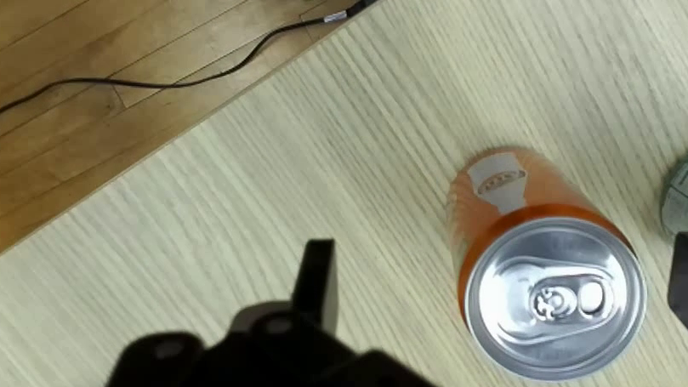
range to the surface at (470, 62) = 0.268 meters
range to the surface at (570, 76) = 0.264 meters
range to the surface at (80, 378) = 0.331 meters
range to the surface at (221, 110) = 0.286 meters
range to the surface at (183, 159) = 0.294 meters
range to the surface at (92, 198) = 0.304 meters
